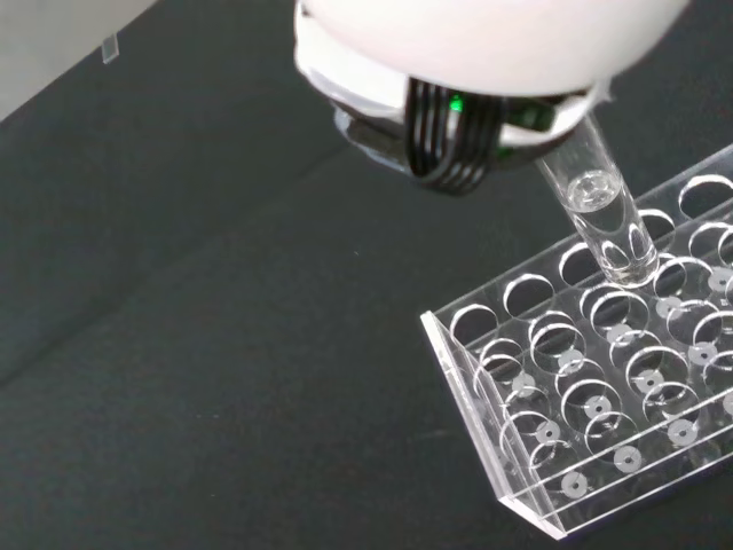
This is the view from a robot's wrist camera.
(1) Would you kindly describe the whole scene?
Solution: A white gripper with black ribbed parts and a small green light holds a clear tube containing a colorless liquid. Below it, a transparent rack with rows of round holes stands on a dark surface. A pale grey area is visible in the top left corner.
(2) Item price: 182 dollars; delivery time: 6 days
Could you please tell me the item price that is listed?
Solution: The listed item price is 182 dollars.
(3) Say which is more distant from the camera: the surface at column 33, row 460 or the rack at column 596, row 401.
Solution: the surface at column 33, row 460
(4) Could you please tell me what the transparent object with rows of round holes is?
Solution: It is a clear plastic test tube rack.
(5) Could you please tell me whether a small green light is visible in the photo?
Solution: Yes, it is.
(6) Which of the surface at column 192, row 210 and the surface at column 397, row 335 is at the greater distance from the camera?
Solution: the surface at column 192, row 210
